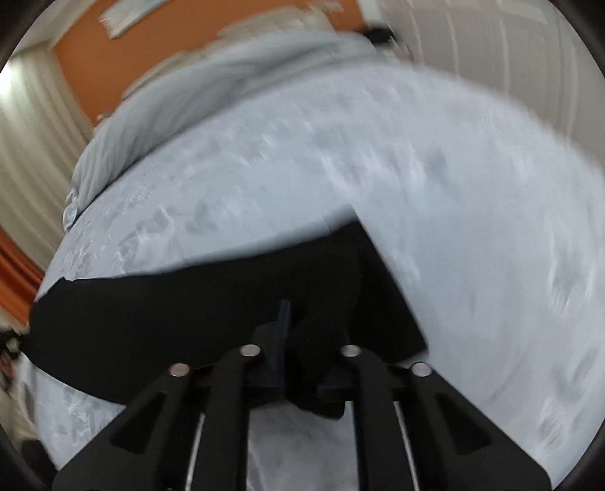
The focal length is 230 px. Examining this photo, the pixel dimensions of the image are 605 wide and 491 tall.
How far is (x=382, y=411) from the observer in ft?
0.16

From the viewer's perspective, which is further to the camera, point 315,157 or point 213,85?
point 213,85

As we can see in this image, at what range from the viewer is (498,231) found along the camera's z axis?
0.13 meters

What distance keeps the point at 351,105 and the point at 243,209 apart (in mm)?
286

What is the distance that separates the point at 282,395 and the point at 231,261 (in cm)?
15.2

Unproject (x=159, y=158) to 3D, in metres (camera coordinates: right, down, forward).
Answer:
(-0.441, -0.274, 0.597)

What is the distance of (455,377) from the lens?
0.308 ft

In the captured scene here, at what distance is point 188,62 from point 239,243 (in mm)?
1778

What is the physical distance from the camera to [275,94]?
59.8cm

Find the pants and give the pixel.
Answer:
(169, 310)

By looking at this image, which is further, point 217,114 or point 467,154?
point 217,114

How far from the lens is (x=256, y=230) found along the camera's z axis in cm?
22.1

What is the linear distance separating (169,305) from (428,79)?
65.5cm

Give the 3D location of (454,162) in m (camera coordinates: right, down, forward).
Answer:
(0.161, -0.087, 0.194)

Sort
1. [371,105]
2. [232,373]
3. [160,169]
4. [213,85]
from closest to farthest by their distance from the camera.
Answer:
1. [232,373]
2. [371,105]
3. [160,169]
4. [213,85]

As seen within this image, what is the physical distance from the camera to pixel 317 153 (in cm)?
27.8

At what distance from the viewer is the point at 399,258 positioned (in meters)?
0.15

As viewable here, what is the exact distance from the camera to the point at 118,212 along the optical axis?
0.45 meters
